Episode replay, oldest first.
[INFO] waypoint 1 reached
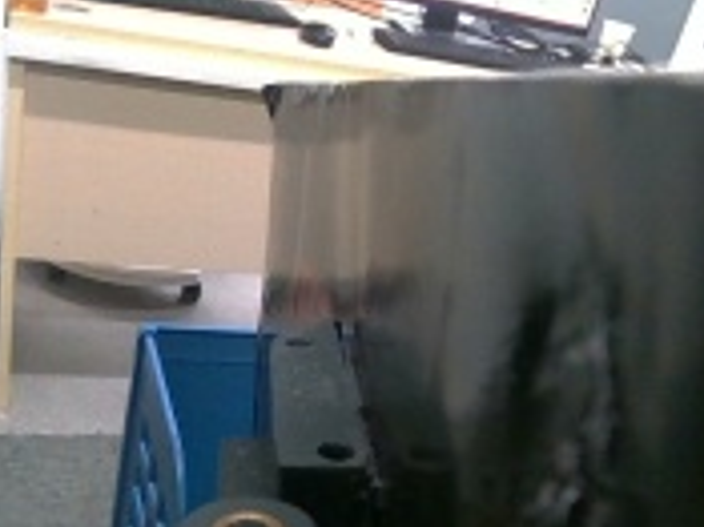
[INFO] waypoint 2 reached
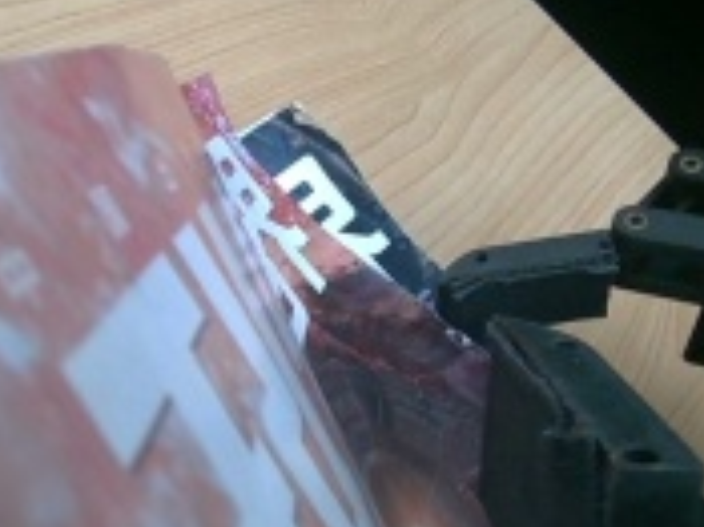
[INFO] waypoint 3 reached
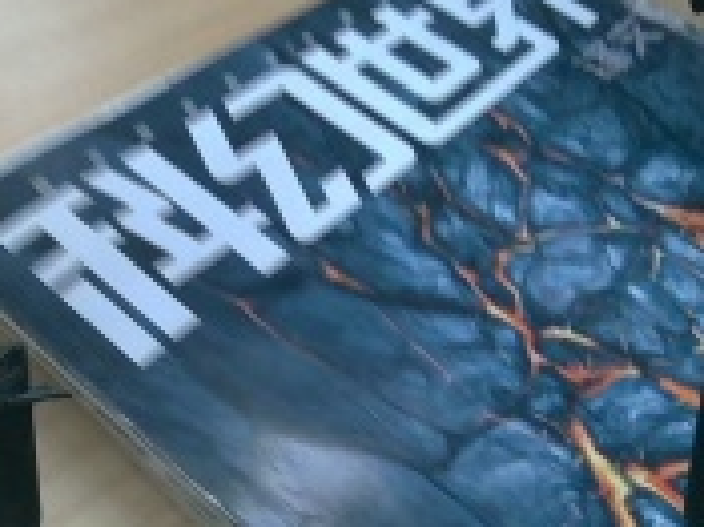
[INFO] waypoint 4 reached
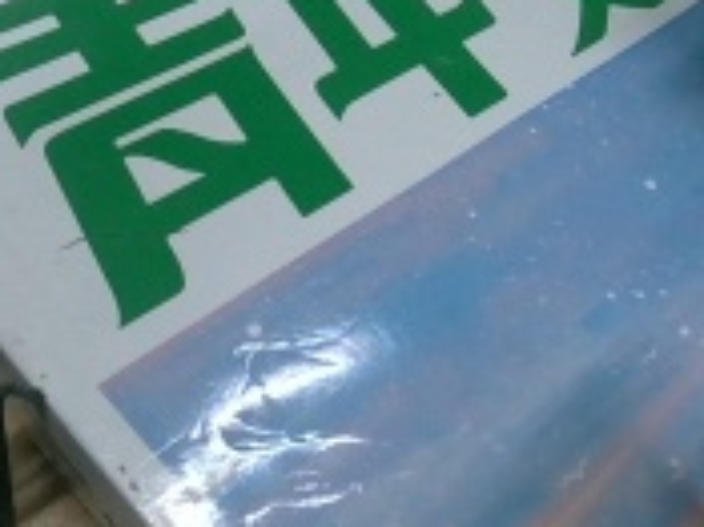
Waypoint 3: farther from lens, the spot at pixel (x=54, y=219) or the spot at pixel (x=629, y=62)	the spot at pixel (x=629, y=62)
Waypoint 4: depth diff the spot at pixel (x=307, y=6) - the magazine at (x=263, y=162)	2 cm
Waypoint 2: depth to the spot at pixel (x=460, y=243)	29 cm
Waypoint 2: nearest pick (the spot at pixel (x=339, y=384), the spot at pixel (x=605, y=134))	the spot at pixel (x=339, y=384)
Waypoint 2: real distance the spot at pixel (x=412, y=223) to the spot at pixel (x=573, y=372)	19 cm
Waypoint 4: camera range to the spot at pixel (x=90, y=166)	10 cm
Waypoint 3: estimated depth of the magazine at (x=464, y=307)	16 cm
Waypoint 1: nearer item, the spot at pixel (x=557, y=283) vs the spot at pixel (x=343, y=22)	the spot at pixel (x=557, y=283)
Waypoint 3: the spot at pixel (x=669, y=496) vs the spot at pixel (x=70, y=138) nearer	the spot at pixel (x=669, y=496)
